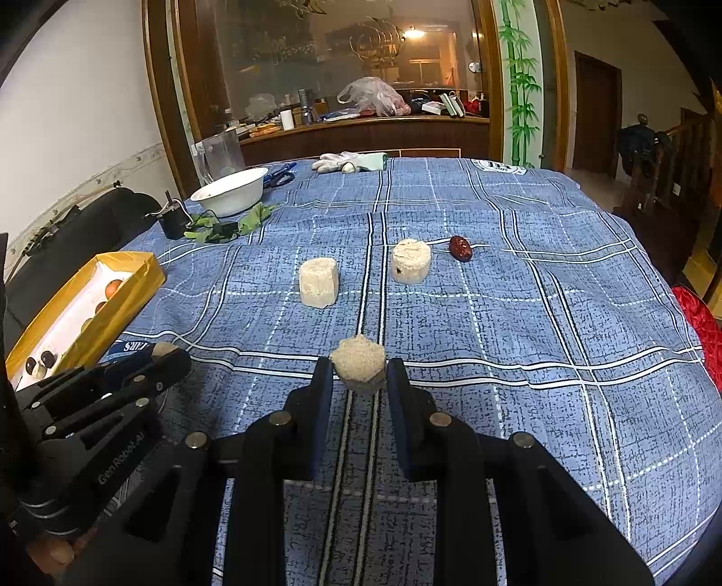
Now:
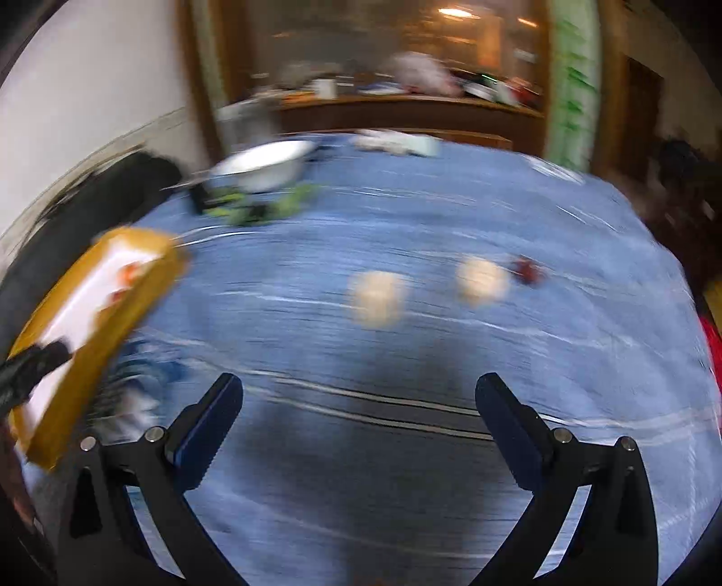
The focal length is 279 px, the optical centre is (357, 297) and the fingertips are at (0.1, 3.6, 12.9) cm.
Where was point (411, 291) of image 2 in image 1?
[353, 276]
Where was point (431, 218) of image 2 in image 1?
[371, 218]
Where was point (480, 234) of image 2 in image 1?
[415, 225]
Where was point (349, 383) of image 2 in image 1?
[296, 350]
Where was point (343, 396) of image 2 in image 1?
[291, 360]
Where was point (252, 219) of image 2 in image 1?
[220, 237]
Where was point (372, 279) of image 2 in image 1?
[312, 264]
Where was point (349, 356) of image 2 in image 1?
[296, 329]
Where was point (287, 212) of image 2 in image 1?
[249, 229]
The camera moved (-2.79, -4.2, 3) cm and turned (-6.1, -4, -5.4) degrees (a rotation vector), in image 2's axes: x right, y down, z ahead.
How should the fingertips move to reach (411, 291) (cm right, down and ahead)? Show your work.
Same point in image 1: (353, 276)
Lens distortion: small
Without the rotation = (353, 276) rotated by (6.1, 4, 5.4) degrees = (376, 246)
Parallax in y = 246 - 291 = -45 px
Pixels from centre = 246 - 297 = -51 px
Depth = (focal length * move down - pixels from centre * move ahead) / parallax = (279 * (-4.2) - (-51) * 3) / (-45) = (-1171.8 - (-153)) / (-45) = -1018.8 / (-45) = 22.6 cm
Right of the camera = (x - centre x) * depth / focal length = (411 - 357) * 22.6 / 279 = 4.4 cm
Down from the camera = (y - centre y) * depth / focal length = (291 - 297) * 22.6 / 279 = -0.5 cm
Offset = (right, down, depth) - fingertips = (4.4, -0.5, 22.6) - (0.1, 3.6, 12.9) = (4.3, -4.1, 9.7) cm
Between the fingers? no
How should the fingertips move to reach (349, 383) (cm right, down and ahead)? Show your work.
Same point in image 1: (296, 350)
Lens distortion: small
Without the rotation = (296, 350) rotated by (6.1, 4, 5.4) degrees = (314, 314)
Parallax in y = 314 - 383 = -69 px
Pixels from centre = 314 - 297 = 17 px
Depth = (focal length * move down - pixels from centre * move ahead) / parallax = (279 * (-4.2) - 17 * 3) / (-69) = (-1171.8 - 51) / (-69) = -1222.8 / (-69) = 17.7 cm
Right of the camera = (x - centre x) * depth / focal length = (349 - 357) * 17.7 / 279 = -0.5 cm
Down from the camera = (y - centre y) * depth / focal length = (383 - 297) * 17.7 / 279 = 5.5 cm
Offset = (right, down, depth) - fingertips = (-0.5, 5.5, 17.7) - (0.1, 3.6, 12.9) = (-0.6, 1.9, 4.8) cm
Between the fingers? no
